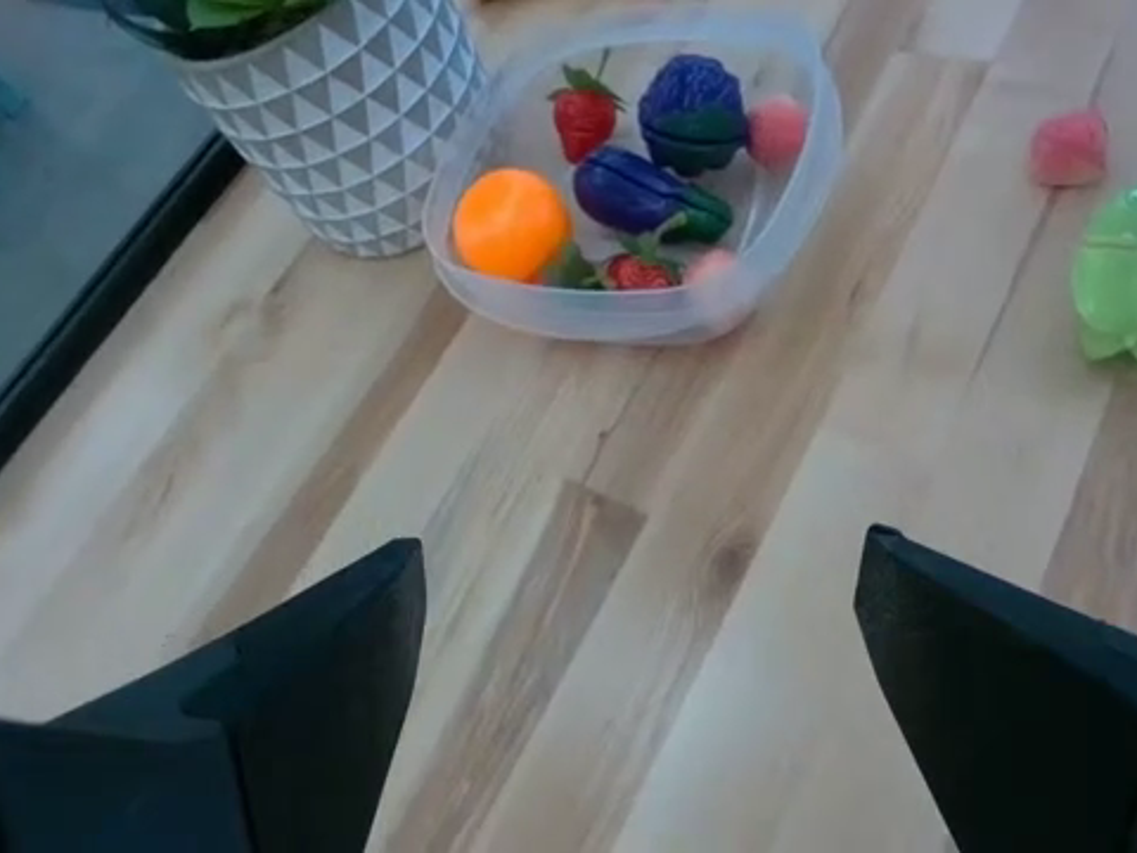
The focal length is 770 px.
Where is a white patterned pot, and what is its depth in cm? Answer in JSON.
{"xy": [337, 103], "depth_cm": 33.2}
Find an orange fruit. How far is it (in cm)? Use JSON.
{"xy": [512, 223], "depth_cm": 32.9}
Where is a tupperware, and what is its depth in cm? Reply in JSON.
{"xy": [763, 43], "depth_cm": 33.5}
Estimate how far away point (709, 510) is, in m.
0.297
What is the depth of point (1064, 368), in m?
0.279
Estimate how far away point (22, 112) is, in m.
2.577
